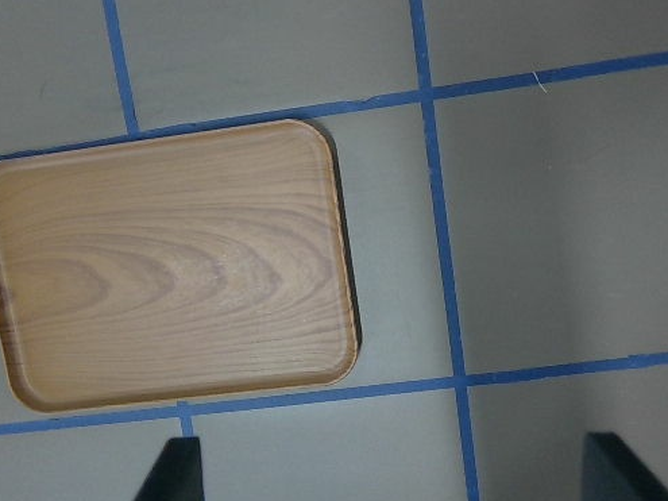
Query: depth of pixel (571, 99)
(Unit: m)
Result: Pixel (571, 99) sits about 0.486 metres away.
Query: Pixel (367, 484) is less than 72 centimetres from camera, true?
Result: yes
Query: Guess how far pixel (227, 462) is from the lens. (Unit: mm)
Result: Looks like 565 millimetres.
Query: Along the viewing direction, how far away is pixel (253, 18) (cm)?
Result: That's 49.4 centimetres.
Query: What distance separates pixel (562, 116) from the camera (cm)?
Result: Looks like 48.8 centimetres.
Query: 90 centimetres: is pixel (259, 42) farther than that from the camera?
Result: no
